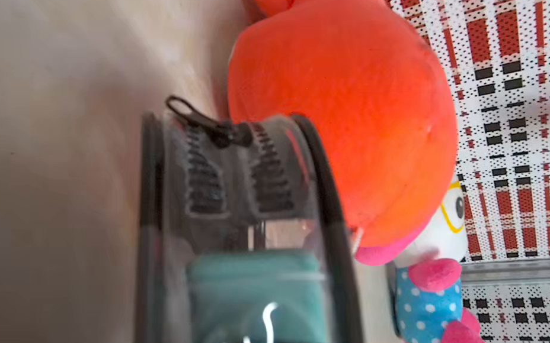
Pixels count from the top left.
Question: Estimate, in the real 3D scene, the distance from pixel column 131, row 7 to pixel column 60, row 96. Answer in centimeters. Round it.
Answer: Just about 5 cm.

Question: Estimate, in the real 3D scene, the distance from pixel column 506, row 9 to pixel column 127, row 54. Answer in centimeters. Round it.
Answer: Just about 53 cm.

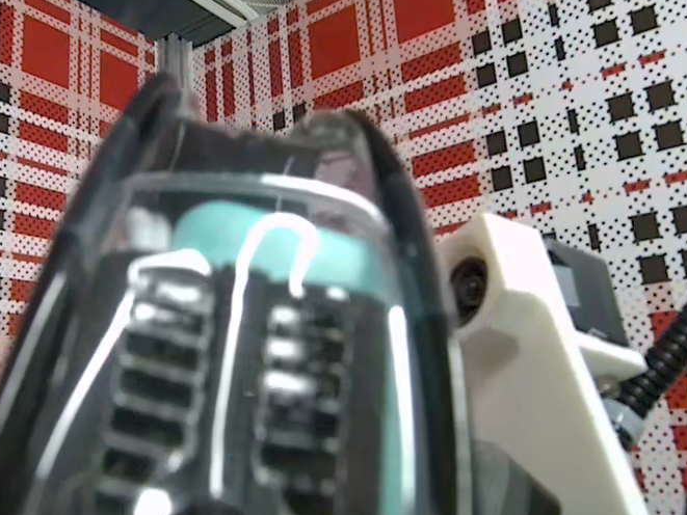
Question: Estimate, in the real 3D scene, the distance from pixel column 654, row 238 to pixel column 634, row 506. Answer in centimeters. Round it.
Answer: Just about 51 cm.

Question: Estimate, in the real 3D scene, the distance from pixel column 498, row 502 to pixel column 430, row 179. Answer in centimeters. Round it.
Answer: Just about 61 cm.

